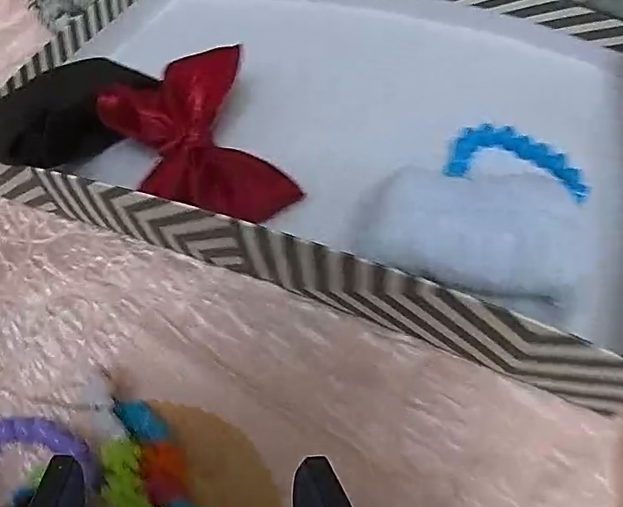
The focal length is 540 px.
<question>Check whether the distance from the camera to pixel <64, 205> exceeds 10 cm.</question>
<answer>yes</answer>
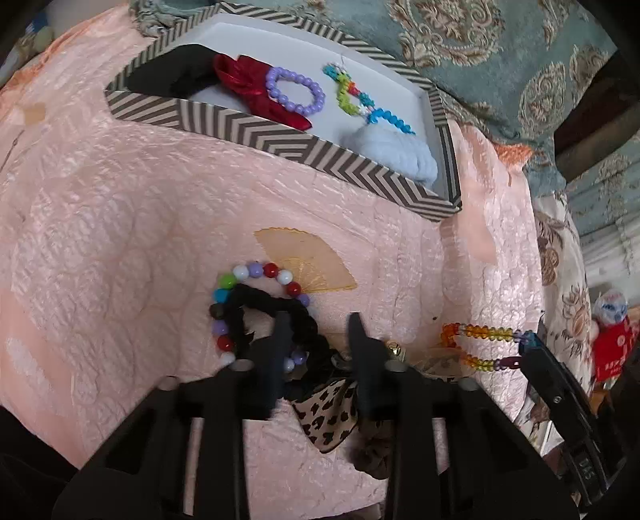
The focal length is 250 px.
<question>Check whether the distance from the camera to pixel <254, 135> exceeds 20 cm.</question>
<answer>no</answer>
